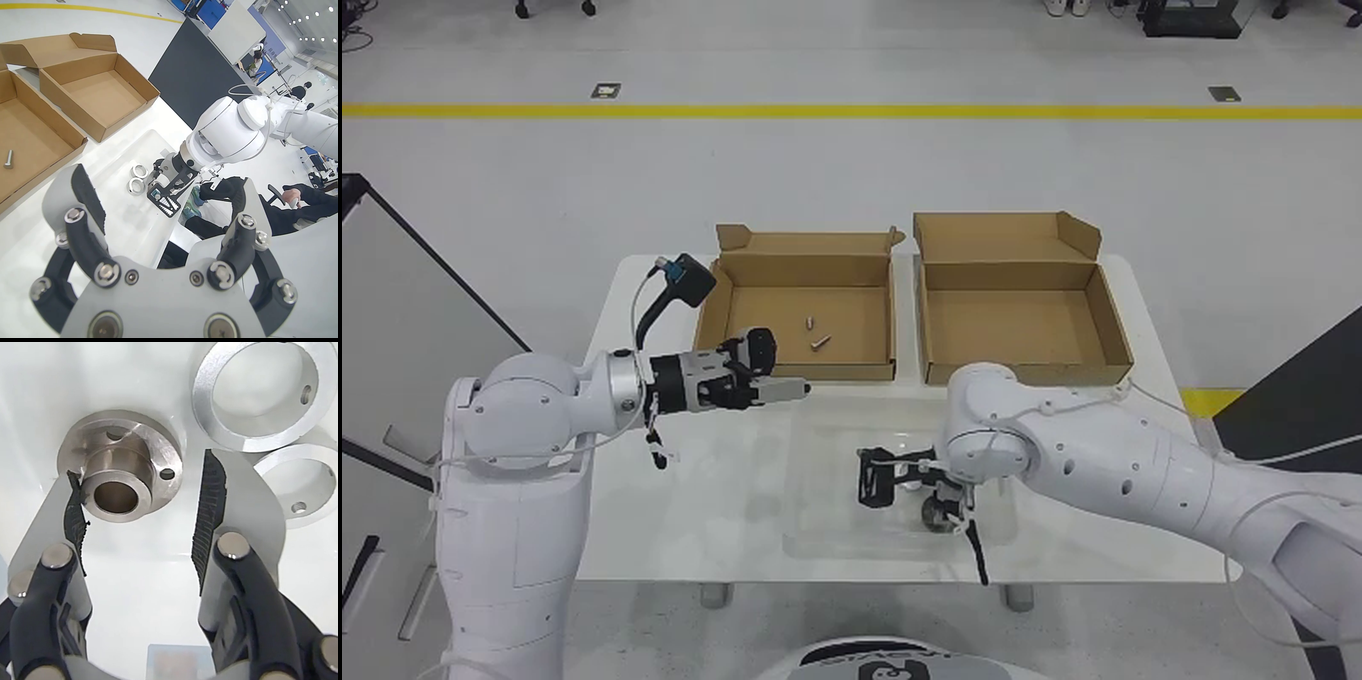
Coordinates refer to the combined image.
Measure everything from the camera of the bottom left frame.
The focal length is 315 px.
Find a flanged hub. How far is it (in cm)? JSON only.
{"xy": [118, 474], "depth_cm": 11.7}
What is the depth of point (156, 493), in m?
0.133
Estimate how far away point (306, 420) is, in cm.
11.4
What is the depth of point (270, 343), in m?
0.111
